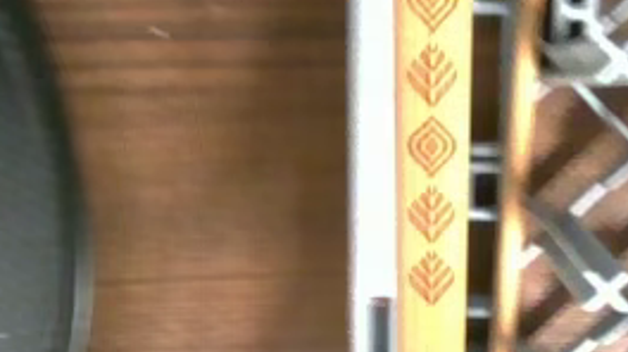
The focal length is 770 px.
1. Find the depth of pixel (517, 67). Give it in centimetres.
23.8 cm.
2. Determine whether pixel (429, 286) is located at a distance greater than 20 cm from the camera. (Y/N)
N
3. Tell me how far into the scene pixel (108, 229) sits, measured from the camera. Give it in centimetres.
Roughly 29.1 cm.
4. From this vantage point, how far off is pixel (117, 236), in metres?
About 0.291 m from the camera.
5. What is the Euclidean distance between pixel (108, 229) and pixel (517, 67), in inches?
Best guess: 6.2 in.
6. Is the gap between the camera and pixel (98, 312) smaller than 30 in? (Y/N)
Y
